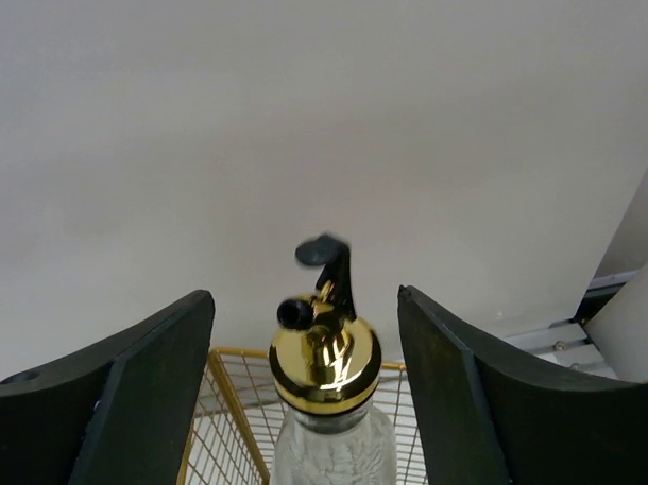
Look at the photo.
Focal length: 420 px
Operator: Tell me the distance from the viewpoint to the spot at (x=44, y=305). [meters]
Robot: 0.344 m.
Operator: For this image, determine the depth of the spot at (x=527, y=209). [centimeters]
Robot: 37.6 cm.
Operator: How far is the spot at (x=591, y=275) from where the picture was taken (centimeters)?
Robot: 46.1 cm.
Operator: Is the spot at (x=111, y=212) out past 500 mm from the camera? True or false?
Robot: False.
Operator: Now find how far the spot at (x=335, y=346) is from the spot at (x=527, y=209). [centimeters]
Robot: 32.1 cm.
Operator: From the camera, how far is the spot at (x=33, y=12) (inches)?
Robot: 8.5 in.
